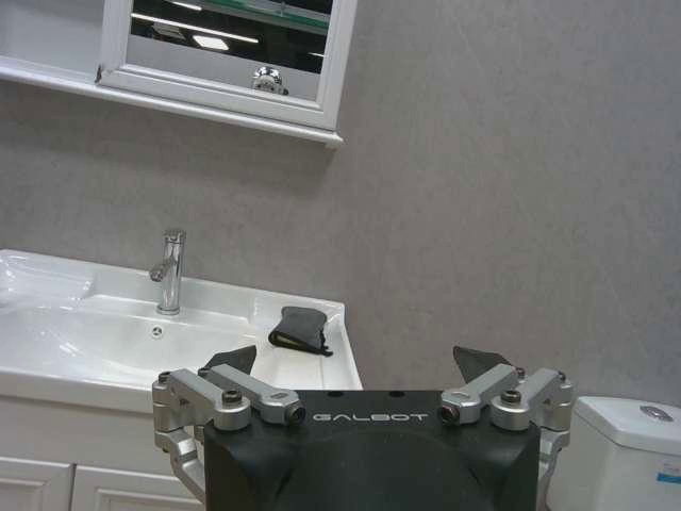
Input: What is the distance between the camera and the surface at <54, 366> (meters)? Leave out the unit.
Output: 0.791
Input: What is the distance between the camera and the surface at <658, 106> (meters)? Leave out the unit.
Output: 1.005
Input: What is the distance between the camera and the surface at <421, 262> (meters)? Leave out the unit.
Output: 1.034
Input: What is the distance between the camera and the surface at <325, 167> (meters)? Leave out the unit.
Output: 0.977
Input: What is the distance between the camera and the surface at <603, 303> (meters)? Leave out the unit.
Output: 1.079
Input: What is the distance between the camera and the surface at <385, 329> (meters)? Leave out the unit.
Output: 1.057
